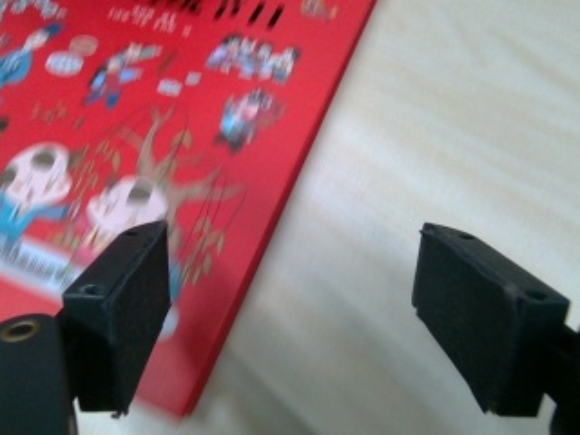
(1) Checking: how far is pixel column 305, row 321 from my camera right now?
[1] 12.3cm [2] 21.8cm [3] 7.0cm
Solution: [1] 12.3cm
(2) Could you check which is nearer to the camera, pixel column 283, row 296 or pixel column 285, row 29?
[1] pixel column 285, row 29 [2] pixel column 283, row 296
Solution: [2] pixel column 283, row 296
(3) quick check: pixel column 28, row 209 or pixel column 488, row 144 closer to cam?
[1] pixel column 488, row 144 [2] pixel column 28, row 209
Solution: [2] pixel column 28, row 209
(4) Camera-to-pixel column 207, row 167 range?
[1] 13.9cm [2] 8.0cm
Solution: [1] 13.9cm
